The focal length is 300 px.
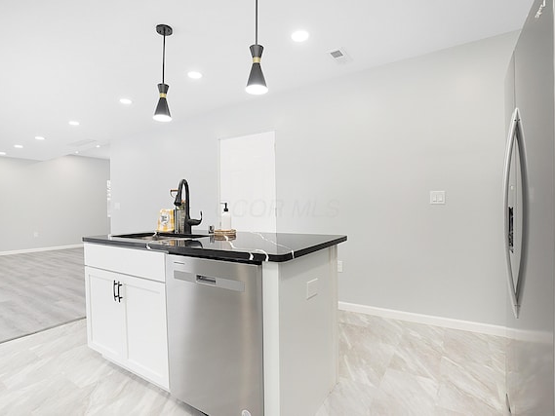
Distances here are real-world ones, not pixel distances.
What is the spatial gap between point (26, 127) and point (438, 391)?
21.2ft

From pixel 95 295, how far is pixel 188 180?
107 inches

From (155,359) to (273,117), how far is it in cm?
289

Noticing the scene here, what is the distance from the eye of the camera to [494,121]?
2535 mm

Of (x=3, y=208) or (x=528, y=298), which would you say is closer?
(x=528, y=298)

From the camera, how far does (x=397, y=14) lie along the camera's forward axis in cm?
224

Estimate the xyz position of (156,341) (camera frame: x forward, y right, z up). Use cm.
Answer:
(172, -69, -77)

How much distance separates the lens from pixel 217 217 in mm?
4287

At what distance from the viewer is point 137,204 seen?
540 centimetres

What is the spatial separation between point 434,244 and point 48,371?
3208mm

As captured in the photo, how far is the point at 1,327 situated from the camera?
9.14 ft

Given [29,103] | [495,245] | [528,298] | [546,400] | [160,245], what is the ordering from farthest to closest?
[29,103], [495,245], [160,245], [528,298], [546,400]

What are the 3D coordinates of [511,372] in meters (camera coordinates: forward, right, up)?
(1.39, 1.08, -0.76)

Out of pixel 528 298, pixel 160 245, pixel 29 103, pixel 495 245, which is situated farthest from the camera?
pixel 29 103

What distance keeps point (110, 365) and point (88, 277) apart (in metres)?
0.65

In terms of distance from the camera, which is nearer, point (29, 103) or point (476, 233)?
point (476, 233)

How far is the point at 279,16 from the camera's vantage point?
2.24 metres

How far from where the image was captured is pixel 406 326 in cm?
273

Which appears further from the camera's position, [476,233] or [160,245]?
[476,233]

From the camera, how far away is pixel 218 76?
3.26 metres

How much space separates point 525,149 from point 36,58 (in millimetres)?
3759

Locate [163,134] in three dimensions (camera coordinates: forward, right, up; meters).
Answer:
(4.99, -1.90, 1.22)

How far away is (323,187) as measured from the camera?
3.35m
